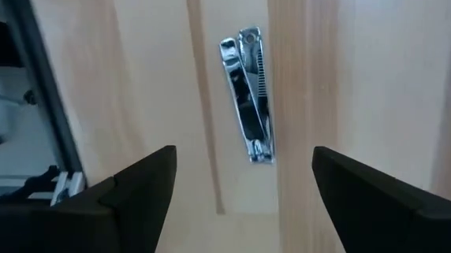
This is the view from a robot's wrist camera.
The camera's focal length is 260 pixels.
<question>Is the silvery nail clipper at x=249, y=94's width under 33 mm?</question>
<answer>yes</answer>
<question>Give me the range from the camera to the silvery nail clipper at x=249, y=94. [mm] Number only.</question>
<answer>152</answer>
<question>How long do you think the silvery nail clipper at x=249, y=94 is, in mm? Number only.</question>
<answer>81</answer>
